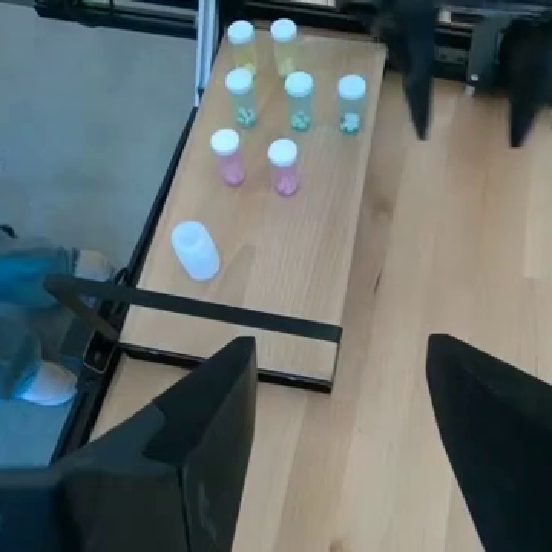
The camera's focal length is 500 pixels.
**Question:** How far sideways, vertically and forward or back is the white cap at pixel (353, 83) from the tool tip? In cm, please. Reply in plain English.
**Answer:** About 4.1 centimetres to the right, 5.9 centimetres up and 44.3 centimetres forward.

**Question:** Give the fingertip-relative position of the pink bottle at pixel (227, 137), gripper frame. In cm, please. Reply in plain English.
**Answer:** 8.1 centimetres to the left, 1.1 centimetres up and 38.2 centimetres forward in the gripper frame.

